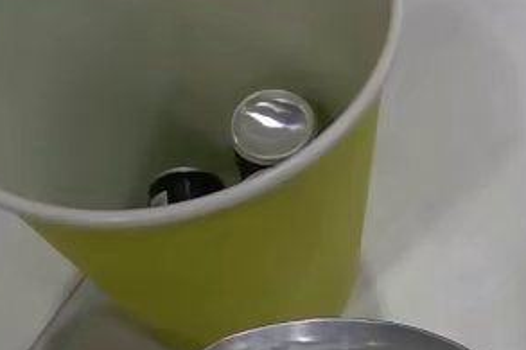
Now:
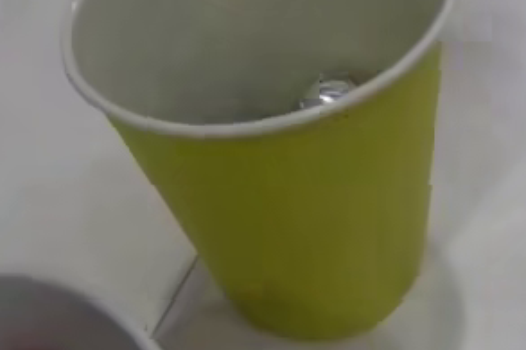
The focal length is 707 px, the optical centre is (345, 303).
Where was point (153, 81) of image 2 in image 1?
[48, 70]
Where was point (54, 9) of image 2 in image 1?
out of view
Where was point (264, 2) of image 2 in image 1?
out of view
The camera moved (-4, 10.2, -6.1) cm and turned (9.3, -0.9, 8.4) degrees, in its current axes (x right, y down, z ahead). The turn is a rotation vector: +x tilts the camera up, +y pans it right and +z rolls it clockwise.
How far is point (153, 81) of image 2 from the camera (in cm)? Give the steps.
Same point in image 1: (48, 70)
Lens distortion: small
With the camera's turn undone = (48, 70) rotated by (-9.3, 0.9, -8.4) degrees = (49, 235)
Shift in y = 235 - 81 = 154 px
Pixels from centre = 235 - 303 = -68 px
Depth = (focal length * move down - pixels from centre * move ahead) / shift = (707 * 10.2 - (-68) * (-6.1)) / 154 = (7211.4 - 414.8) / 154 = 6796.6 / 154 = 44.1 cm
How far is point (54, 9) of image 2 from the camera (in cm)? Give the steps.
Same point in image 1: out of view, so can't triangulate
Depth: about 78.7 cm
